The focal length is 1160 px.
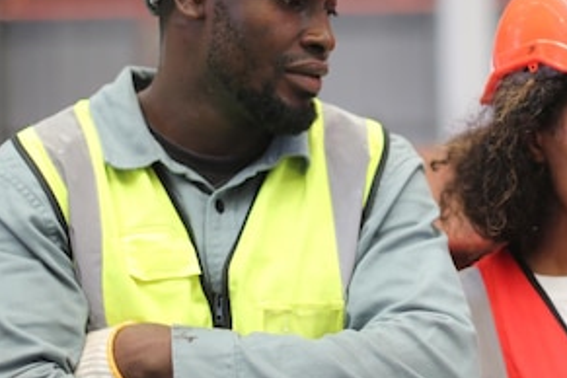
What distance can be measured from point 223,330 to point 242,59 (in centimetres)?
41

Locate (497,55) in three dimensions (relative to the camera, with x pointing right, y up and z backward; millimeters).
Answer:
(377, 234, -2015)

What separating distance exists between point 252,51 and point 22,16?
34.7ft

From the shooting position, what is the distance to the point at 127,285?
167 centimetres

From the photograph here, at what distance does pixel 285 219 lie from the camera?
1.75 metres

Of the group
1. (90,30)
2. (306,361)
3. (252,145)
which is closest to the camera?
(306,361)

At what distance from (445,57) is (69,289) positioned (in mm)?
9612

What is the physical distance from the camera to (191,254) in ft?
5.58

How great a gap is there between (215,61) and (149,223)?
26 centimetres

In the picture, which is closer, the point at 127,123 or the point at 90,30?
the point at 127,123

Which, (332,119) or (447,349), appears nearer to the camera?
(447,349)

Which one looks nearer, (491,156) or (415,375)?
(415,375)

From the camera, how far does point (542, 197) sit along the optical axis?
2.02 metres

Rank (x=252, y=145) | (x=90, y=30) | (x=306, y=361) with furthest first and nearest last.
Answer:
(x=90, y=30), (x=252, y=145), (x=306, y=361)

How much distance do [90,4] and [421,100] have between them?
11.5ft

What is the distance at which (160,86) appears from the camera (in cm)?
186

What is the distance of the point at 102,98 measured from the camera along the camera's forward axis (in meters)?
1.86

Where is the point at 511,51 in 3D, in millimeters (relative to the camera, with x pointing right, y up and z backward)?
(391, 235, -1965)

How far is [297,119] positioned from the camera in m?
1.74

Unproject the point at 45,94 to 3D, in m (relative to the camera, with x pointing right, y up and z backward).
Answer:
(-2.44, 0.98, -12.14)

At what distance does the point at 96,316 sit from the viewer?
5.55ft

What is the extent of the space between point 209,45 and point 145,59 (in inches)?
389

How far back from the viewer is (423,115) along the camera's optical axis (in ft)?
39.2
